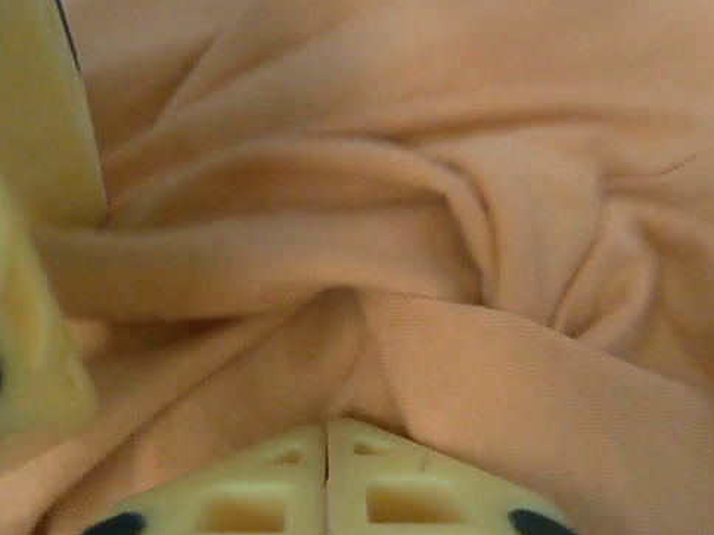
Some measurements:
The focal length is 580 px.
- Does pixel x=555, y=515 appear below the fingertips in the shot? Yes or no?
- Yes
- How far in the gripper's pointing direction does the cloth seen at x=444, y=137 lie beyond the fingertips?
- 2.0 in
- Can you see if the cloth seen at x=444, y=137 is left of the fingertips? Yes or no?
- No
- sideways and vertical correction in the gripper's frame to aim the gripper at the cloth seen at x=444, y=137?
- 1.0 in right / 1.5 in up
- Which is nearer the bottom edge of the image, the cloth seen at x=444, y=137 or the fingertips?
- The fingertips
